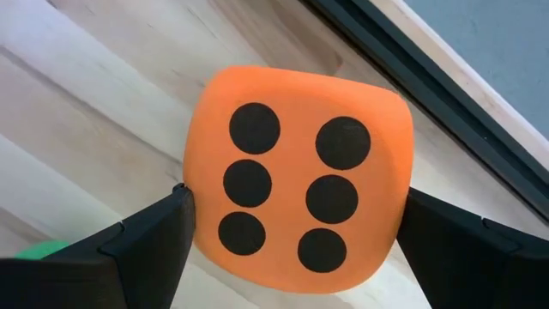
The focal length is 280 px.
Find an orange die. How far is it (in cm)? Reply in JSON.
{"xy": [300, 149], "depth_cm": 9.4}
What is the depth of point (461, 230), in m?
0.07
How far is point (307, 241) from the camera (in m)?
0.10
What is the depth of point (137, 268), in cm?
6.7
